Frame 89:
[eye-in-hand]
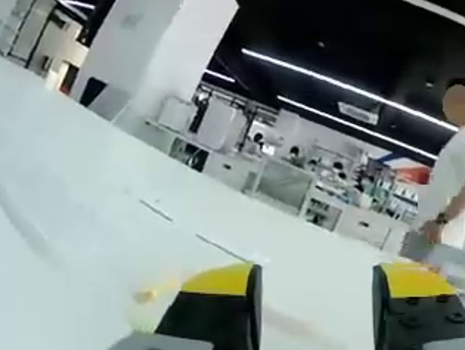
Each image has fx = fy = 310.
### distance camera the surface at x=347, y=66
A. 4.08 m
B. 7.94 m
A

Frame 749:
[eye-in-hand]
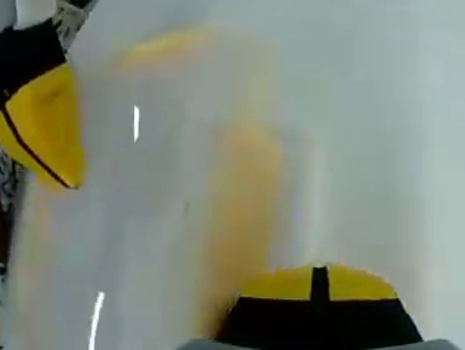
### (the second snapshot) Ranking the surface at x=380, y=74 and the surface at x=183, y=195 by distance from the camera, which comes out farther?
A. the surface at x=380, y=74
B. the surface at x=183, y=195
B

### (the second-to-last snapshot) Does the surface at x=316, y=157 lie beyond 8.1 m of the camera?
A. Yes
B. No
B

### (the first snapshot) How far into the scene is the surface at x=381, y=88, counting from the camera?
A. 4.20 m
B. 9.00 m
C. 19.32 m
A

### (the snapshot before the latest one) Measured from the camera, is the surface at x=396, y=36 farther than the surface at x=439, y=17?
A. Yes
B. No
A

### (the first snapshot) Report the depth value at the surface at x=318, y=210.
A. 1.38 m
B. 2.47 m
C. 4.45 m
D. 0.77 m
B

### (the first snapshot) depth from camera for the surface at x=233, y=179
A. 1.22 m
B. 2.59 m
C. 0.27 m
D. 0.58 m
B

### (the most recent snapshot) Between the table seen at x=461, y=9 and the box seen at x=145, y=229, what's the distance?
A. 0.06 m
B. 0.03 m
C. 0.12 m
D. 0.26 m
D

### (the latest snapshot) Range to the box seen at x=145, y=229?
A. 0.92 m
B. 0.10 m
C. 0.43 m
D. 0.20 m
D

